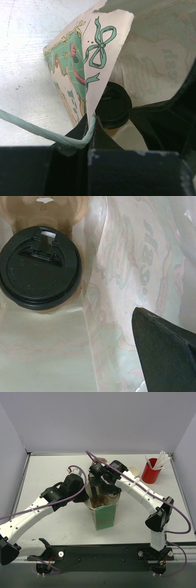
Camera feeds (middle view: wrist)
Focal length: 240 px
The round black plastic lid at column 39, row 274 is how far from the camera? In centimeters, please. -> 24.4 centimeters
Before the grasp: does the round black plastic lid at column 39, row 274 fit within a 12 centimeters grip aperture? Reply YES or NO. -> YES
